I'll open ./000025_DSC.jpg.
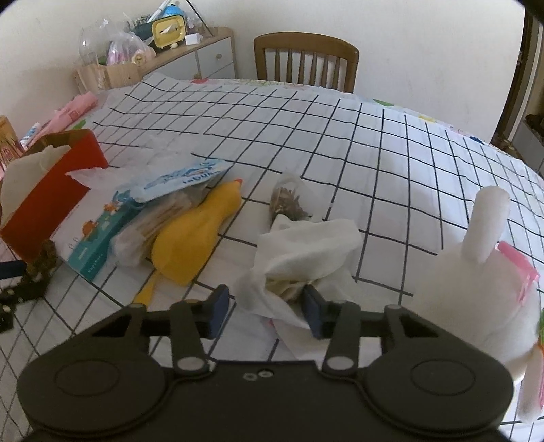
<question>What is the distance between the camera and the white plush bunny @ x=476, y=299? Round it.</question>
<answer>9 centimeters</answer>
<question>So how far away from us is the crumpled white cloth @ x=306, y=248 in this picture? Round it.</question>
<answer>15 centimeters</answer>
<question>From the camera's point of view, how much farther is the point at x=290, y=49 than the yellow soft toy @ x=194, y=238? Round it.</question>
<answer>64 centimeters</answer>
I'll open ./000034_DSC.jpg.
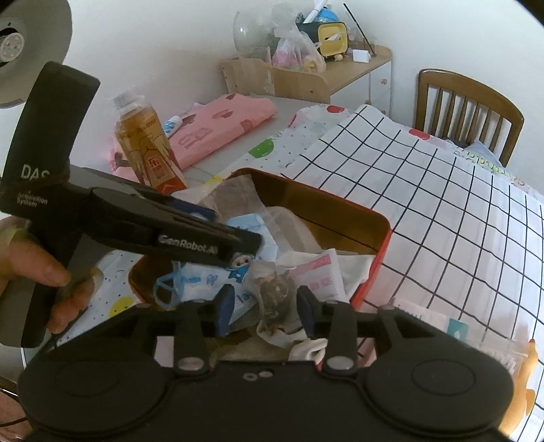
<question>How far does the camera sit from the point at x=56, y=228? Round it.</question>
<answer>10 centimeters</answer>
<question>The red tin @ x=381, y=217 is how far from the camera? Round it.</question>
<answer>21 centimeters</answer>
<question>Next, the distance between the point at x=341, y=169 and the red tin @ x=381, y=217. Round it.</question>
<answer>16 centimeters</answer>
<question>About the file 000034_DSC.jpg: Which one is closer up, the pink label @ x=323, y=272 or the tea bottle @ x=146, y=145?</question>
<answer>the pink label</answer>
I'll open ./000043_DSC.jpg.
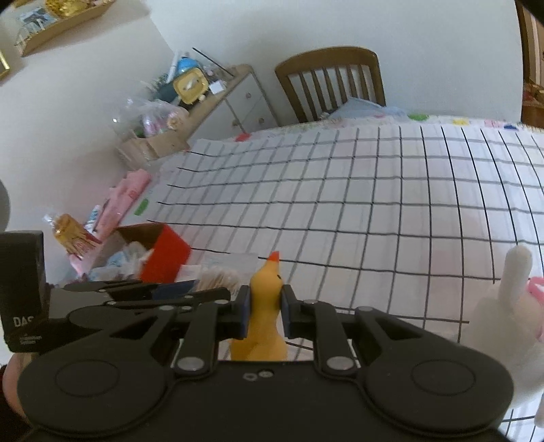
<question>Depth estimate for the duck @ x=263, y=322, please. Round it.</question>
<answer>13 centimeters</answer>
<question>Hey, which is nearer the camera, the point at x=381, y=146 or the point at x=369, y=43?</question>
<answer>the point at x=381, y=146</answer>
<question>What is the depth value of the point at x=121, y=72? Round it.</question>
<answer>78 centimeters</answer>
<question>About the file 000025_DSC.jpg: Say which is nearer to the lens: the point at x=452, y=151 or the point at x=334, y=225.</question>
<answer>the point at x=334, y=225</answer>
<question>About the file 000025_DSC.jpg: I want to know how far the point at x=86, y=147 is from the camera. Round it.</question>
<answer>25 centimeters</answer>
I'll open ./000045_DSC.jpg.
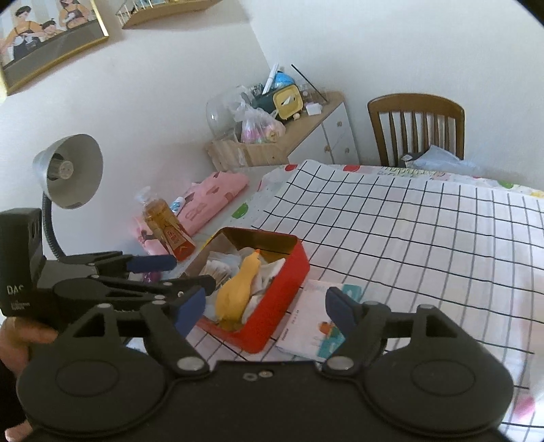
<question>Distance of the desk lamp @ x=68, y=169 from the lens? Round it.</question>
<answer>36 centimeters</answer>
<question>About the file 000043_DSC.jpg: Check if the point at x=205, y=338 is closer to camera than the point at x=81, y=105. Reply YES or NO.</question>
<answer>YES</answer>
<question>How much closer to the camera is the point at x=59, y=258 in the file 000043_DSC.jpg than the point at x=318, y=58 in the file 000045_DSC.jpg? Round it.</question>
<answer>33 centimeters</answer>
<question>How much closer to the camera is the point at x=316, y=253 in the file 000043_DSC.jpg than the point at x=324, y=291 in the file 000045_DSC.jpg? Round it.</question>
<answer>5 centimeters</answer>
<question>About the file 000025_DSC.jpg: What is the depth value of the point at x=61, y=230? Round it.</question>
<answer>20 centimeters</answer>
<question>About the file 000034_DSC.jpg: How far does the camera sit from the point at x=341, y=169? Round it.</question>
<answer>35 centimeters</answer>
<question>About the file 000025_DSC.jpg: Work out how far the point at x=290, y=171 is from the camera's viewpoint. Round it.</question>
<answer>26 centimeters</answer>
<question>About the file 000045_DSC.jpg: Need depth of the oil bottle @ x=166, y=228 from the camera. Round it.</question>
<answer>53 centimeters</answer>
